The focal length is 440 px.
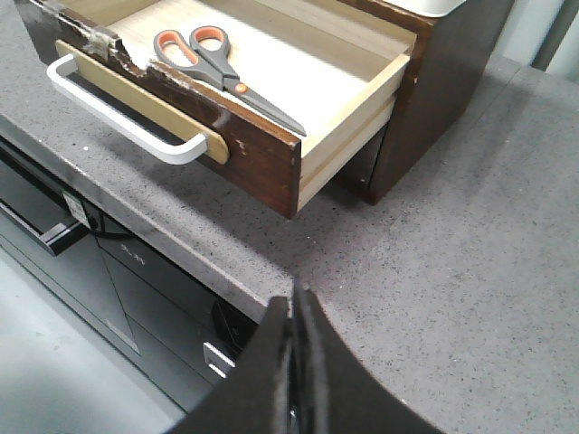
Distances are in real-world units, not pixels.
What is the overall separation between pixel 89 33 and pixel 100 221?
0.305 m

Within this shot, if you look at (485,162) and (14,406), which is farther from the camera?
(14,406)

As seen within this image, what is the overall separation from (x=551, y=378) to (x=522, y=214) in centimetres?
19.1

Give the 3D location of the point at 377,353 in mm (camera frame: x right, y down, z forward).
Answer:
(78, 125, 382)

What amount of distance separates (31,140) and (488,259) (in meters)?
0.535

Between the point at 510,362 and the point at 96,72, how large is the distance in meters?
0.431

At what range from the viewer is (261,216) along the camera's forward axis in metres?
0.473

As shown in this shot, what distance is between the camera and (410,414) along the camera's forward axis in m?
0.065

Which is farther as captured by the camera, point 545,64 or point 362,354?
point 545,64

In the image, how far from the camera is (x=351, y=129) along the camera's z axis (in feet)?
1.125

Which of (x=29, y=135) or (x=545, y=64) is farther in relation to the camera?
(x=545, y=64)

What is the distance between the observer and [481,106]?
646mm

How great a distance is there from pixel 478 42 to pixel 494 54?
1.056ft

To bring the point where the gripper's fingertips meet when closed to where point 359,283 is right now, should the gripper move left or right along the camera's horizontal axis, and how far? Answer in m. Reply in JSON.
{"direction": "right", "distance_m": 0.067}

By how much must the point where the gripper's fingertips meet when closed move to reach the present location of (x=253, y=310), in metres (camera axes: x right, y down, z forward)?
(-0.035, 0.068, 0.312)

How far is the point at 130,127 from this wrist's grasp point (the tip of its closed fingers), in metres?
0.265

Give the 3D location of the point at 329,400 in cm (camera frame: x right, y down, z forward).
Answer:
(0.7, 3.0, 6.8)

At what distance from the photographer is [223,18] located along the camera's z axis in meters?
0.501

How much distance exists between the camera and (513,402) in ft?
1.192

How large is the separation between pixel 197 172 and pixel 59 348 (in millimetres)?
968

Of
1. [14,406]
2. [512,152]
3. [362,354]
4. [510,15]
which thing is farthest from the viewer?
[14,406]

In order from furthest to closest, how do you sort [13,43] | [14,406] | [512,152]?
[14,406], [13,43], [512,152]

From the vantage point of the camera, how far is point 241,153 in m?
0.322

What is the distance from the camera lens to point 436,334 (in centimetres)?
39.8

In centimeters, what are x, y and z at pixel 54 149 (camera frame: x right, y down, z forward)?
(-26.7, -6.5, 51.6)

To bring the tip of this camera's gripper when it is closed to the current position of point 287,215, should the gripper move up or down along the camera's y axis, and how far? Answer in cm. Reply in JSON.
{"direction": "up", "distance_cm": 2.5}

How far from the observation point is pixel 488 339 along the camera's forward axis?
0.399 m
